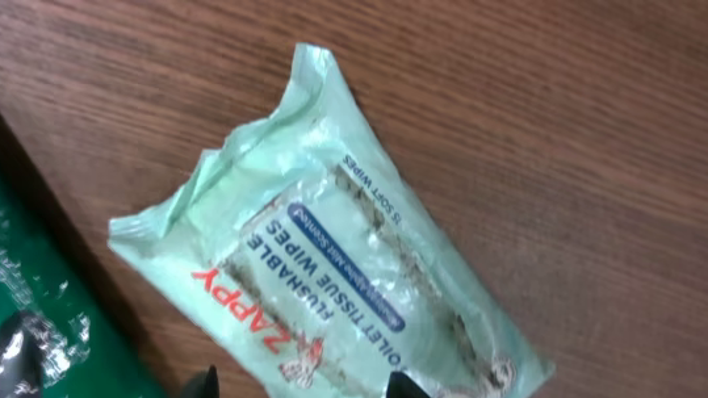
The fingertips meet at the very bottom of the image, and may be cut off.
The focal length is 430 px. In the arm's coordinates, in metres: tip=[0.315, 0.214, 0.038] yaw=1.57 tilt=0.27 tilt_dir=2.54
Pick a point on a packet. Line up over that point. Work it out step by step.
Packet: pixel (296, 250)
Where the gripper would land: (283, 323)
Offset right in the picture ≈ 0.004 m
Offset up in the picture ≈ 0.023 m
Picture right, in the arm's axes = (cos(yaw), sin(yaw)) = (cos(1.57), sin(1.57)) = (0.001, 1.000)
Picture up, in the arm's axes = (-sin(yaw), cos(yaw)) = (-1.000, 0.001)
Move = offset right · picture right + offset up · picture up = 0.004 · (0.001, 1.000) + 0.023 · (-1.000, 0.001) = (-0.023, 0.004) m
New position = tip + move = (0.315, 0.214) + (-0.023, 0.004) = (0.292, 0.218) m
Length of the move = √((-0.023)² + 0.004²) = 0.023 m
Lined up already (within 0.02 m)? 0.023 ≥ 0.02, so no
